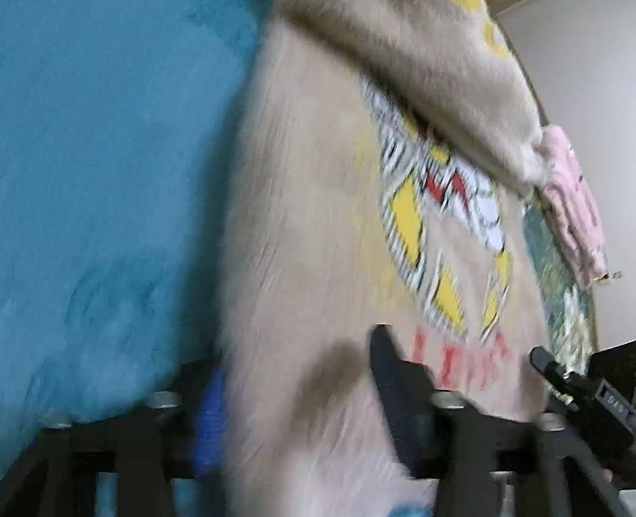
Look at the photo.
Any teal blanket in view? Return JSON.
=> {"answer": true}
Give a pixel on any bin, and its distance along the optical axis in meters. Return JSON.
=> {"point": null, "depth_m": null}
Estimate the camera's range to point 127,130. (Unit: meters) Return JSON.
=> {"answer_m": 0.114}
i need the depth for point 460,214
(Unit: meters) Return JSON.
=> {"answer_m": 0.238}
